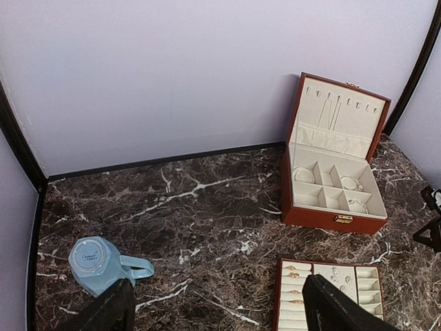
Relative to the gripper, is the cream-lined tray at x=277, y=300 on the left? nope
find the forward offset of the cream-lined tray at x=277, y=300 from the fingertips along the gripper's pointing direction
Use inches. 5.9 inches
